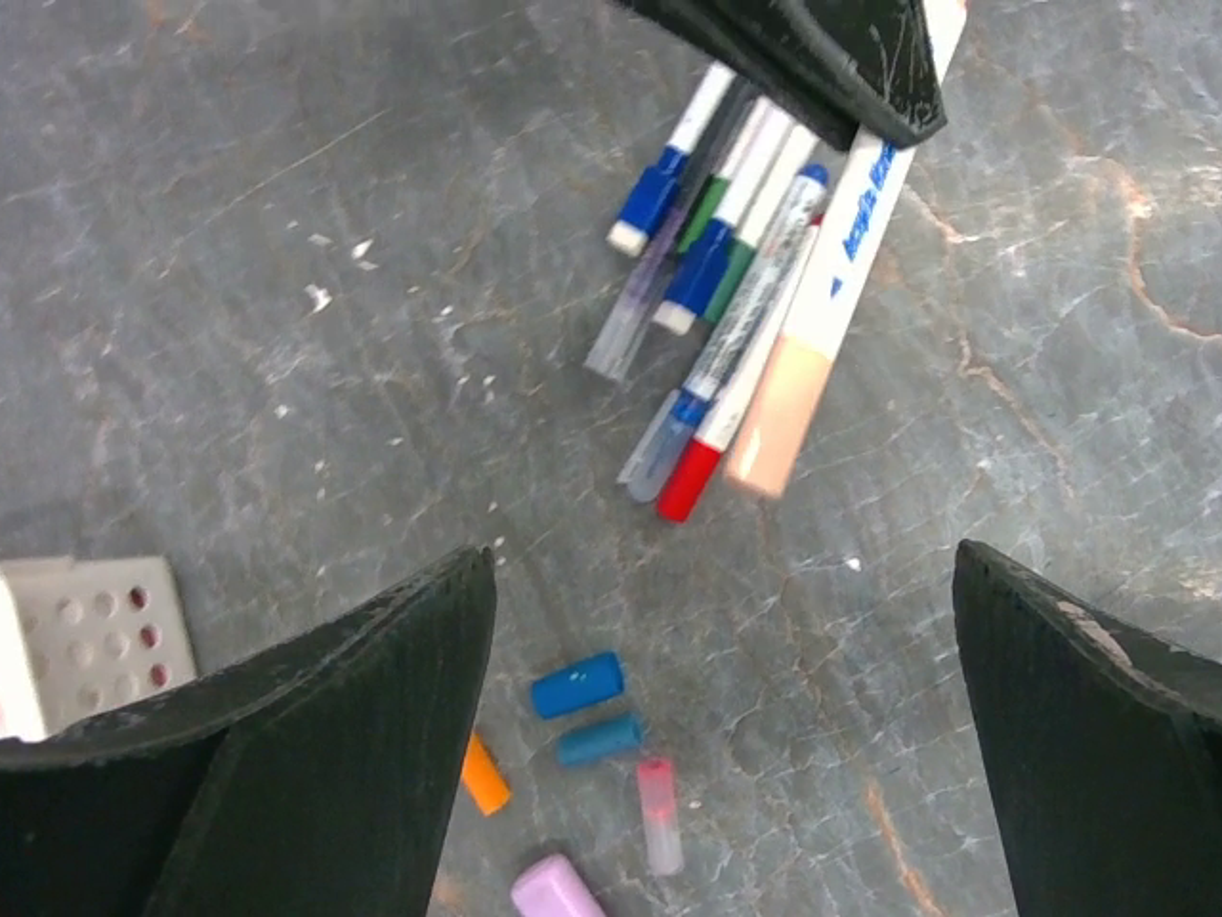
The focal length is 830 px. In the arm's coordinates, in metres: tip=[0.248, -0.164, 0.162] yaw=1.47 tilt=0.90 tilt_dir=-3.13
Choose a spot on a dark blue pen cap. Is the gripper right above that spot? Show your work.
Dark blue pen cap: at (587, 682)
Going straight down, the gripper lands at: (785, 517)
Offset right in the picture ≈ -0.069 m
Offset up in the picture ≈ -0.058 m
Picture right, in the arm's axes = (cos(yaw), sin(yaw)) = (cos(1.47), sin(1.47)) = (0.101, 0.995)
Picture up, in the arm's axes = (-sin(yaw), cos(yaw)) = (-0.995, 0.101)
Move = offset right * picture right + offset up * picture up = -0.069 * (0.101, 0.995) + (-0.058) * (-0.995, 0.101) = (0.051, -0.075) m
Goal = tip + move = (0.248, -0.164) + (0.051, -0.075) = (0.299, -0.239) m
Length of the move = sqrt(0.051^2 + (-0.075)^2) = 0.091 m
Lined up (within 0.02 m)? 0.091 >= 0.02, so no
